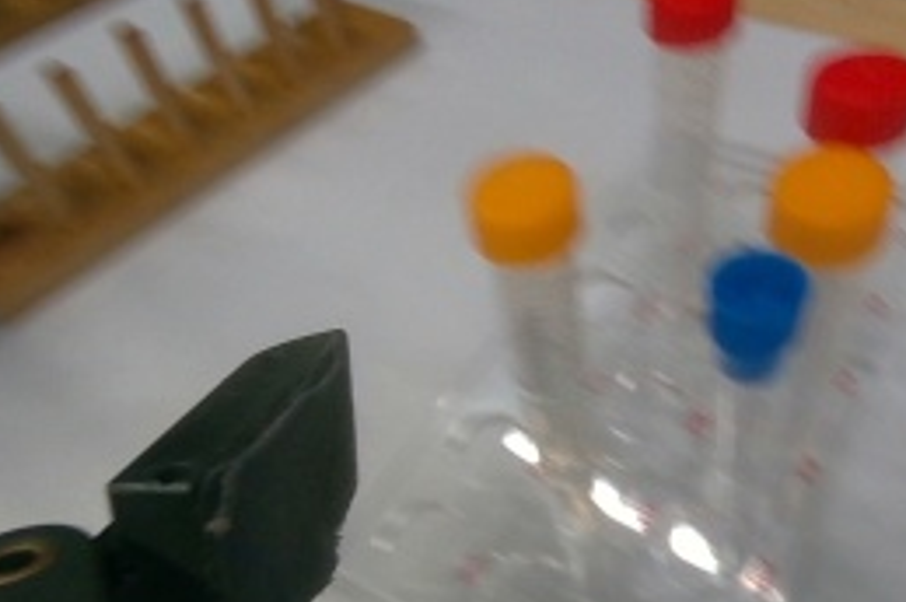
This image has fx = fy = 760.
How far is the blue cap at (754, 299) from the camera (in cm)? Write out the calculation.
Actual size ≈ 2.0 cm
Edge pixels: (725, 365), (776, 253)
Size in pixels = √((776 − 725)² + (365 − 253)²) = 123 px
Depth = focal length × actual size / size in pixels = 760 × 2.0 / 123 = 12.4 cm
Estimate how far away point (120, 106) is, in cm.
40.2
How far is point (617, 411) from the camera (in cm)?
16.7
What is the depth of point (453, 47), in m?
0.407
